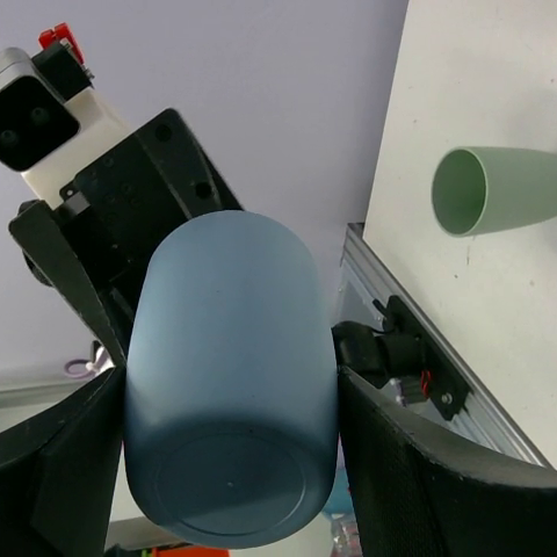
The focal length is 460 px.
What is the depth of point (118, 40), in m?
0.621
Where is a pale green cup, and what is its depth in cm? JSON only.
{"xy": [487, 188], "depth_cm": 36.1}
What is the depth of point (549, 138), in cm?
42.0
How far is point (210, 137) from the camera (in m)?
0.732
